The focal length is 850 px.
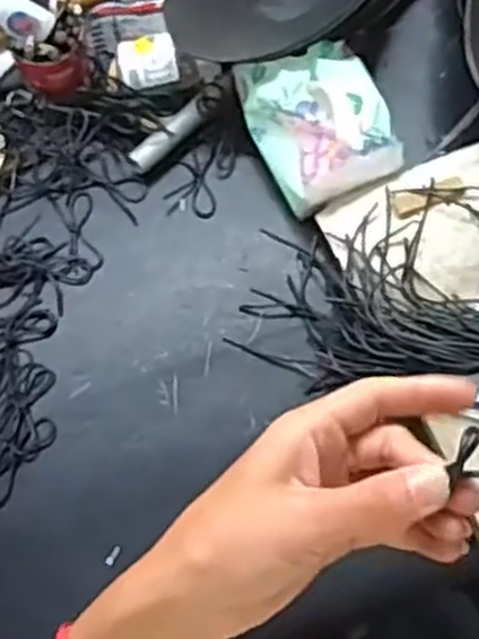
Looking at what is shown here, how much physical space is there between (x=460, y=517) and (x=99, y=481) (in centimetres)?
39.9

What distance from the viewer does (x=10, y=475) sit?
2.194 ft

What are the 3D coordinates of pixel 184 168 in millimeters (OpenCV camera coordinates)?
(-48, -132, 744)

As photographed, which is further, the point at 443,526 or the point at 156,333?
the point at 156,333

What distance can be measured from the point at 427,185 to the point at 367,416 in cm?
39.5

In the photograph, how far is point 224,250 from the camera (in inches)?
28.30

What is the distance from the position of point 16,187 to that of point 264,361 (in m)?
0.262

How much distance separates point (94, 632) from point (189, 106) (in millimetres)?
500

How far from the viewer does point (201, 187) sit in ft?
2.412

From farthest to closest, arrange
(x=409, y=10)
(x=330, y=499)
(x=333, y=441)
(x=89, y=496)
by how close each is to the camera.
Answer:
1. (x=409, y=10)
2. (x=89, y=496)
3. (x=333, y=441)
4. (x=330, y=499)

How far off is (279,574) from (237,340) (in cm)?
39.4

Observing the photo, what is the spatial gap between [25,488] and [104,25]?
1.343ft

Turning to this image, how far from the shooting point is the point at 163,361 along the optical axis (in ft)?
2.264

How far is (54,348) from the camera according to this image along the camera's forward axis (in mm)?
697

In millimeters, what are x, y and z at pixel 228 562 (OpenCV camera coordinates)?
(-4, 86, 304)

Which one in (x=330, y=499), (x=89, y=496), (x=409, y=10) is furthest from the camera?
(x=409, y=10)

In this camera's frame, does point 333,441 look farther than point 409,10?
No

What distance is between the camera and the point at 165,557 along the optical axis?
0.320 meters

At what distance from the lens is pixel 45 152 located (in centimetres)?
74.1

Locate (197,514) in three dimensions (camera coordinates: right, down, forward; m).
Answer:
(-0.016, 0.073, 0.324)

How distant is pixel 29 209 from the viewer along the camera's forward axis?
0.731 meters

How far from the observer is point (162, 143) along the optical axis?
72.1 cm

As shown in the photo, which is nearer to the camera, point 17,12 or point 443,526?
point 443,526
